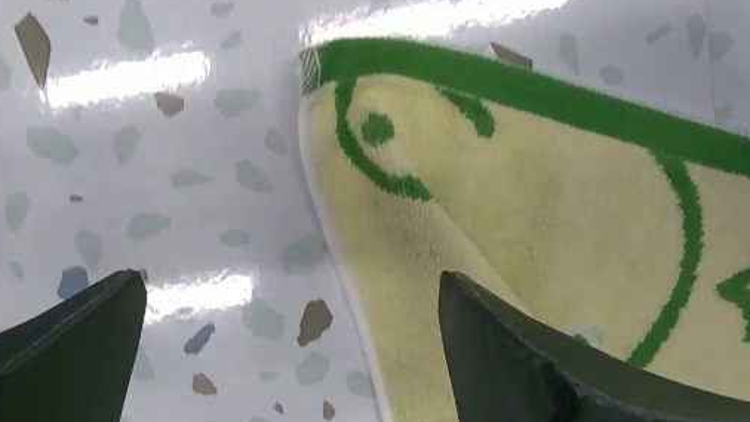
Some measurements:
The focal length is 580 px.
The towel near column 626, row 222 lies ahead of the gripper tips, along the gripper axis, by six centimetres.
The towel lies to the gripper's right.
